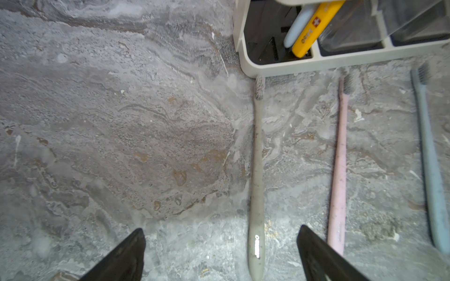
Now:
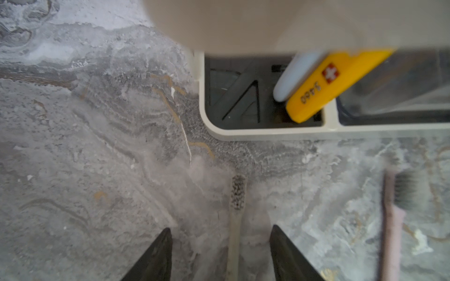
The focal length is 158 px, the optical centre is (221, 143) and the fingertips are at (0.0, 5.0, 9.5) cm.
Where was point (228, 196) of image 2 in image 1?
[252, 96]
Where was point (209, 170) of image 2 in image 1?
[239, 82]
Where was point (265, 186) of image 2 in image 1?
[273, 90]
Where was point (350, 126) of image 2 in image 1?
[325, 57]
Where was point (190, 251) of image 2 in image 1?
[232, 128]
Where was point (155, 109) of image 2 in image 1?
[202, 46]
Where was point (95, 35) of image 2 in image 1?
out of view
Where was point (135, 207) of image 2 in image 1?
[196, 105]
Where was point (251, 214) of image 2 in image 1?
[266, 106]
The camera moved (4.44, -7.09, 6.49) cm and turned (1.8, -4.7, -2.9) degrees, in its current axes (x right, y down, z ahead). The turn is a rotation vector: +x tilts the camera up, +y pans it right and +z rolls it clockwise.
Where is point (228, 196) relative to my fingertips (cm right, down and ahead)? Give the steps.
Match in image 1: (252, 96)
Lens distortion: small, but non-square pixels can throw off triangulation
Depth by eye ~ 10.0 cm
Right of the camera ~ 0.5 cm
Down from the camera ~ 3.2 cm
From the fingertips = (right, down, depth) - fingertips = (0.5, 3.2, 10.0) - (0.0, 5.0, 9.5) = (0.5, -1.8, 0.5) cm
Between the fingers? maybe
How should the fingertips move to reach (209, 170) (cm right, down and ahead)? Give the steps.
Match in image 1: (239, 82)
Lens distortion: small, but non-square pixels can throw off triangulation
Depth by eye ~ 10.2 cm
Right of the camera = (x - centre x) * depth / focal length = (209 - 221) * 10.2 / 158 = -0.8 cm
Down from the camera = (y - centre y) * depth / focal length = (170 - 143) * 10.2 / 158 = 1.7 cm
From the fingertips = (right, down, depth) - fingertips = (-0.8, 1.7, 10.2) - (0.0, 5.0, 9.5) = (-0.8, -3.3, 0.7) cm
Between the fingers? no
